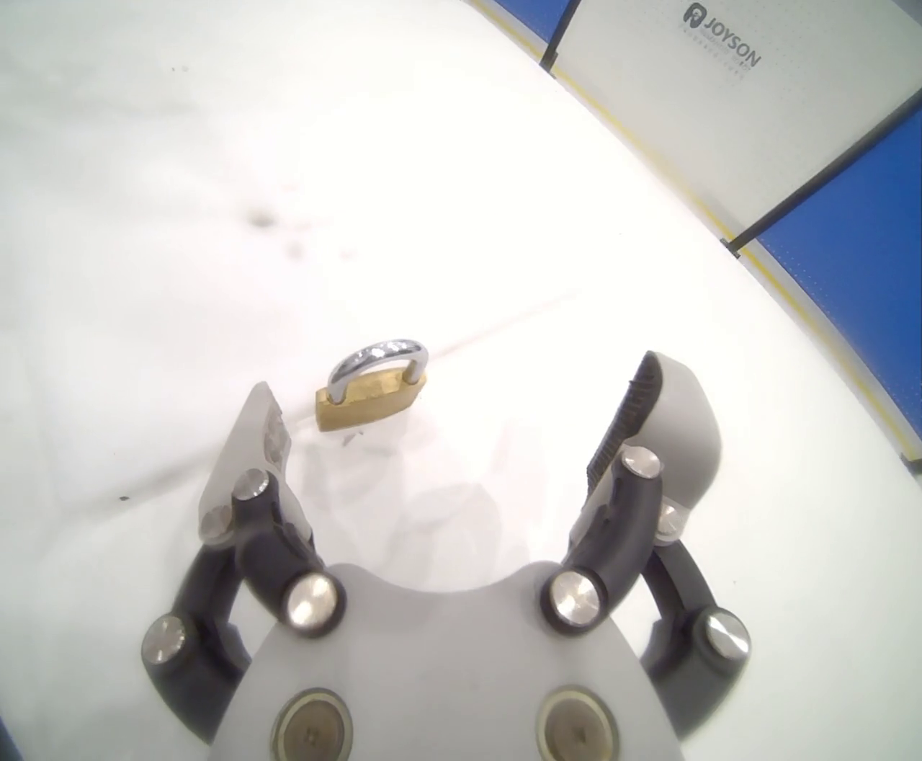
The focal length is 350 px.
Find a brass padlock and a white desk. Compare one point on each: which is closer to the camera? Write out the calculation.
Brass padlock: pixel (370, 393), depth ≈ 14.4 cm
White desk: pixel (179, 143), depth ≈ 19.9 cm
Depths: 14.4 < 19.9
Answer: brass padlock
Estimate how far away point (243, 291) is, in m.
0.17
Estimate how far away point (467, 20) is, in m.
0.42
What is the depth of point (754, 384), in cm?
28.6
